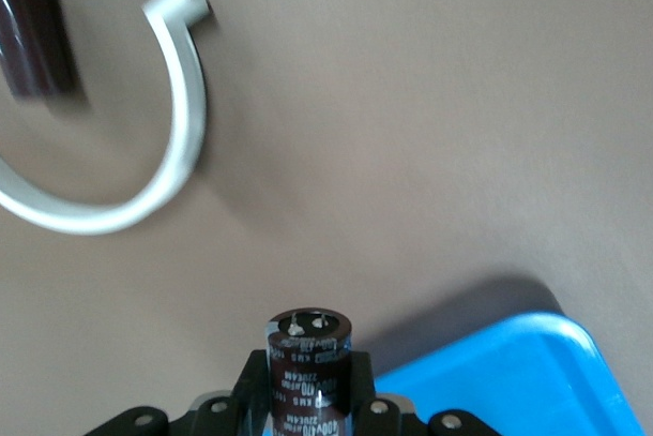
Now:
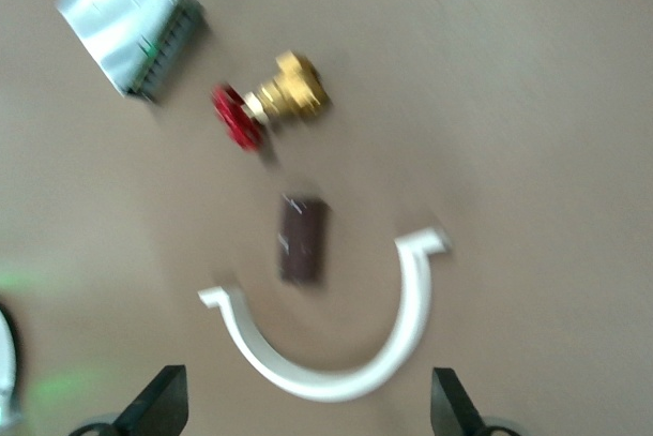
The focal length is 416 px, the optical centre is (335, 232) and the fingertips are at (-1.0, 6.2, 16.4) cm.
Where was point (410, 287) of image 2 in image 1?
[173, 71]
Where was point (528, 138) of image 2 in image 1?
out of view
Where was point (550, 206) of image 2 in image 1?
out of view
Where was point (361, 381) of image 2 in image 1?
[140, 205]
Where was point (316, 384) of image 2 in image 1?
[85, 216]
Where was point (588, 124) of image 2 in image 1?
out of view
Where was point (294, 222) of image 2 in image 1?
[2, 12]
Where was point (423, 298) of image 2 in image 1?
[191, 81]
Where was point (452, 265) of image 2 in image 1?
[219, 37]
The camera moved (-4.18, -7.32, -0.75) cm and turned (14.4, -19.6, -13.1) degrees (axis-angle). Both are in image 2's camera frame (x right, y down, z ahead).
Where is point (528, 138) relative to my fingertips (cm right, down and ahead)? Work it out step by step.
Same point in image 1: out of view, so can't triangulate
Depth ≈ 24.4 cm
Right of the camera = (x - centre x) · depth / focal length = (528 - 335) · 24.4 / 416 = 11.3 cm
Down from the camera = (y - centre y) · depth / focal length = (138 - 232) · 24.4 / 416 = -5.5 cm
From the fingertips = (right, down, depth) - fingertips = (11.3, -5.5, 24.4) - (-1.0, 6.2, 16.4) = (12.3, -11.7, 8.0) cm
Between the fingers? no
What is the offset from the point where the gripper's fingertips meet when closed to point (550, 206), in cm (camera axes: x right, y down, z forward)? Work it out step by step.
Same point in image 1: out of view, so can't triangulate
Depth ≈ 24.0 cm
Right of the camera = (x - centre x) · depth / focal length = (550 - 335) · 24.0 / 416 = 12.4 cm
Down from the camera = (y - centre y) · depth / focal length = (206 - 232) · 24.0 / 416 = -1.5 cm
From the fingertips = (right, down, depth) - fingertips = (12.4, -1.5, 24.0) - (-1.0, 6.2, 16.4) = (13.4, -7.7, 7.6) cm
Between the fingers? no
